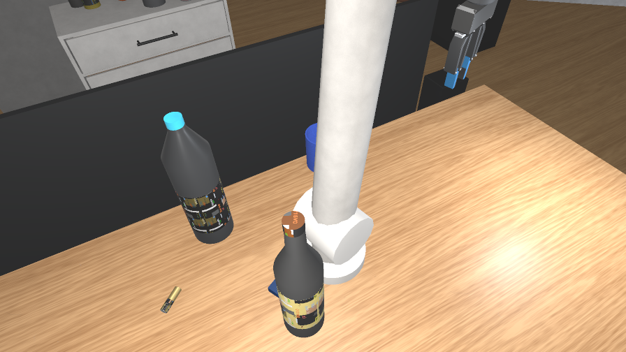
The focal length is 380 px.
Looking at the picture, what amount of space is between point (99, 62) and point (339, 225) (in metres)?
1.318

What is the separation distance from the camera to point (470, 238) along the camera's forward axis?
31.91 inches

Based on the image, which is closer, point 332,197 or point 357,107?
point 357,107

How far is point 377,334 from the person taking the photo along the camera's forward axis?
0.678 meters

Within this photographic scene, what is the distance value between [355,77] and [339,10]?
0.081 m

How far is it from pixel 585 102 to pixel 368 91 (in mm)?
2441

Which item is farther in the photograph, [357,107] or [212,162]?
[212,162]

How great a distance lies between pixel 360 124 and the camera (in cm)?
51.5

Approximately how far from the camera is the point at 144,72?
5.216 ft

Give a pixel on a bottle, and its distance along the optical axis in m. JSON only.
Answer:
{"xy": [300, 279], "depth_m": 0.536}

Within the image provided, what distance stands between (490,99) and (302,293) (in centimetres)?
90.9

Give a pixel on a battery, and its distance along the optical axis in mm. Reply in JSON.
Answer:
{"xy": [170, 299], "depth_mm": 720}

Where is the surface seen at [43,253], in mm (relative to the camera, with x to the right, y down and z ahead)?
(-809, 232, 1134)

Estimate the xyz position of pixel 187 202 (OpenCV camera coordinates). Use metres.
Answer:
(-0.239, 0.050, 0.718)

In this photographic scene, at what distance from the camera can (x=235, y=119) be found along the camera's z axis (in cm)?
116.3

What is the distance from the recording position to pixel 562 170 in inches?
36.93

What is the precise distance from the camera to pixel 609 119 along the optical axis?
218.8 cm

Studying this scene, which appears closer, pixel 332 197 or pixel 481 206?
pixel 332 197

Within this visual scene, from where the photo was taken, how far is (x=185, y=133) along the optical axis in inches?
25.13
